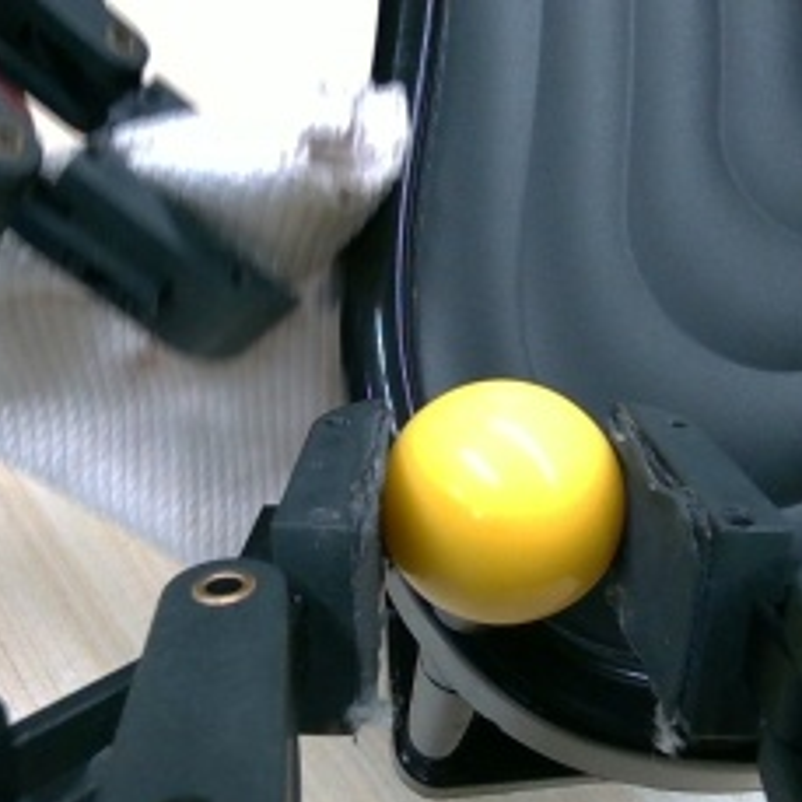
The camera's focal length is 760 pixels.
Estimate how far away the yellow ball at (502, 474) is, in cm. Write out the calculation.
True size ≈ 3.0 cm
Opposite edges: (502, 383), (502, 621)
Size in pixels = 621 - 383 = 238 px
Distance from the camera = focal length × true size / size in pixels = 760 × 3.0 / 238 = 9.6 cm
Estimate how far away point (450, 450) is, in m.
0.092
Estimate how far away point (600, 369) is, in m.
0.150
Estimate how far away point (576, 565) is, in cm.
9.1
